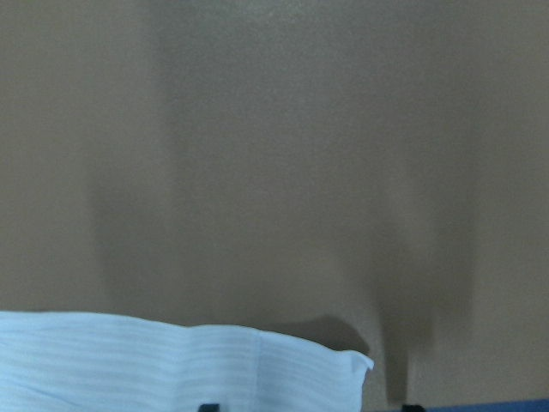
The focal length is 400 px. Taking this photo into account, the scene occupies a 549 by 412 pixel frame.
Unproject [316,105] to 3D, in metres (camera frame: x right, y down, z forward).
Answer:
(0.015, -0.037, 0.147)

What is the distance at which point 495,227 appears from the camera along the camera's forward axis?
0.15m

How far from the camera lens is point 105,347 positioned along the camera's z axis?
16.0cm

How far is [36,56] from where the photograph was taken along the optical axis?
0.491 ft

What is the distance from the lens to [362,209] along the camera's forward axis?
15.1 cm

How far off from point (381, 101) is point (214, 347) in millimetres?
114

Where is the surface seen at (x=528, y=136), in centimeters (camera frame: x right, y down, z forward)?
(9.3, -2.5, 14.5)

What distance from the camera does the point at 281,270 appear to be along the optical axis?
0.15 meters

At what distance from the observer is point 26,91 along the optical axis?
0.15 metres

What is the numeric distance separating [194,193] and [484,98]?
11.3cm

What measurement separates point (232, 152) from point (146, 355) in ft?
0.29

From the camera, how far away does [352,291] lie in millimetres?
155

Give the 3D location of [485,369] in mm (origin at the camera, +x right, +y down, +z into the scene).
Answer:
(83, 65, 157)

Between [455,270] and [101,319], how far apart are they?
140 millimetres

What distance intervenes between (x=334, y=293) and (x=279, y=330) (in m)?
0.03

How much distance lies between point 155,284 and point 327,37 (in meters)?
0.12

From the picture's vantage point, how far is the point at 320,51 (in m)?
0.14

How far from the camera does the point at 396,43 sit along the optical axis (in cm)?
14.3
